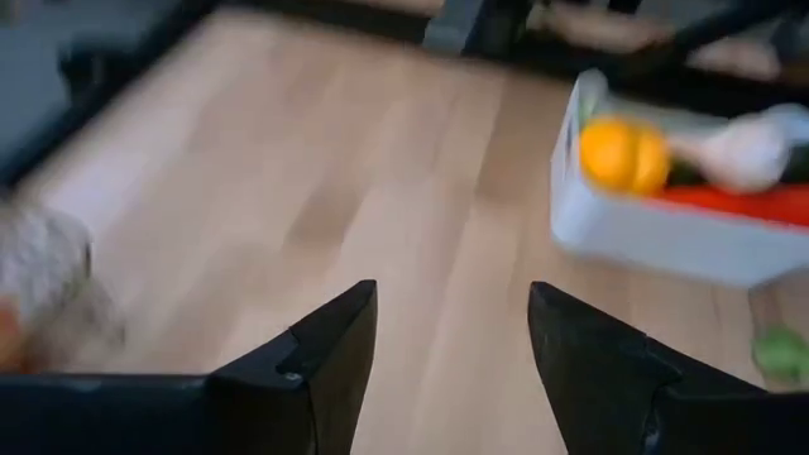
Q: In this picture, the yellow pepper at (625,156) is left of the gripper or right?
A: Pretty sure it's right.
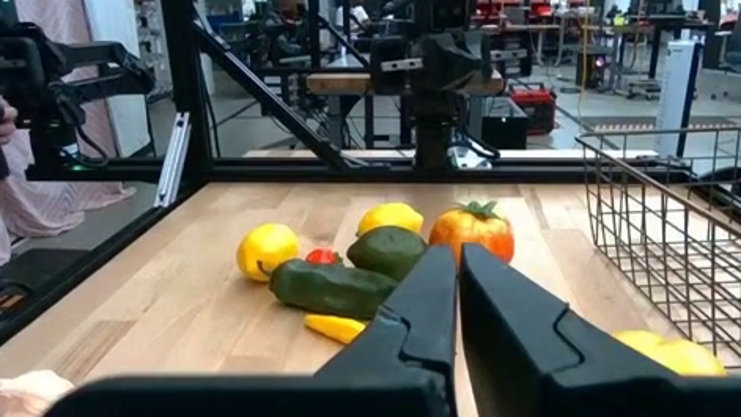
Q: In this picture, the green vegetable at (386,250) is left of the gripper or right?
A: Pretty sure it's left.
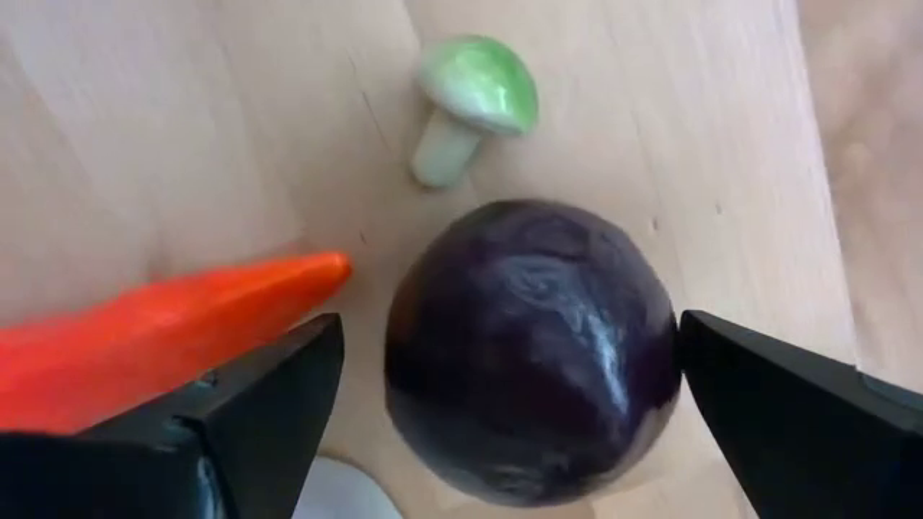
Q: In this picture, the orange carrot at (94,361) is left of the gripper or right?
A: Pretty sure it's left.
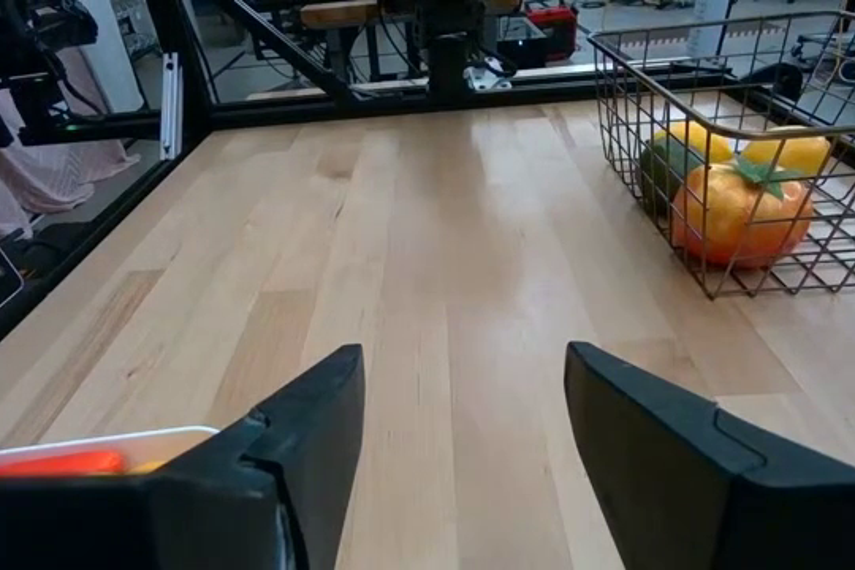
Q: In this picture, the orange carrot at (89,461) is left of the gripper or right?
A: Pretty sure it's left.
